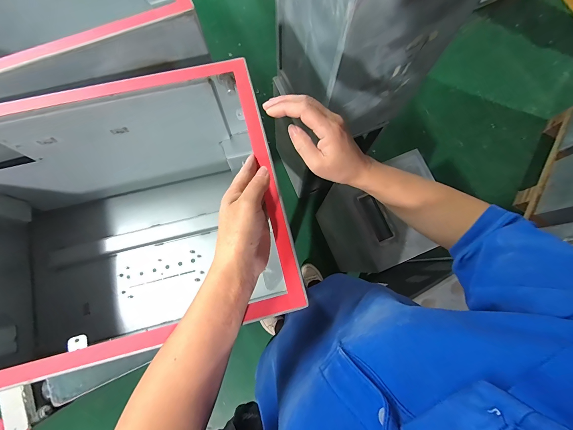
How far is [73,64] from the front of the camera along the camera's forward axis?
1.129ft

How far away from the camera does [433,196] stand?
32.2cm

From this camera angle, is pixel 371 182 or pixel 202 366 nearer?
pixel 202 366

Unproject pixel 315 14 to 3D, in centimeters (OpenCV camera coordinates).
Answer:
(5.9, -40.7, 53.4)

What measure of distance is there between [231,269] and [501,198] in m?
1.731

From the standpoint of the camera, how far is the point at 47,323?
20.73 inches

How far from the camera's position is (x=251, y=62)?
155.1 cm

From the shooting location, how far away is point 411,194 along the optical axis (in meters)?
0.319

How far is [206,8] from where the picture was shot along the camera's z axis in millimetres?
1543

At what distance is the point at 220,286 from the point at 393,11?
20.54 inches

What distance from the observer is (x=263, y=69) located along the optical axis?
154.1 cm

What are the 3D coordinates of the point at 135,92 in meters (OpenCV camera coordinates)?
(-0.191, -0.155, 0.333)

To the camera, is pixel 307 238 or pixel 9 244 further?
pixel 307 238

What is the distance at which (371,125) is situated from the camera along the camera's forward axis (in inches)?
34.23

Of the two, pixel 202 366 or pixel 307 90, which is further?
pixel 307 90

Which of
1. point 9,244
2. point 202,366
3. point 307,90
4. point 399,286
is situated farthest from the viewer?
point 399,286

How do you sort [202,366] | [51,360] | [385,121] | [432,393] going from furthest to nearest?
[385,121] → [51,360] → [202,366] → [432,393]

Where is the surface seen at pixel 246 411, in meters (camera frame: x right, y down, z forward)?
(-0.064, 0.318, 0.426)

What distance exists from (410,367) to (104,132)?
466mm

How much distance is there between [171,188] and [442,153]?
1438 millimetres

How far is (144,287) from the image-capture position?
556mm

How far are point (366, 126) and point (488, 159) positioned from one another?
1.003 m

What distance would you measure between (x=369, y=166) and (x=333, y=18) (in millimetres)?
350
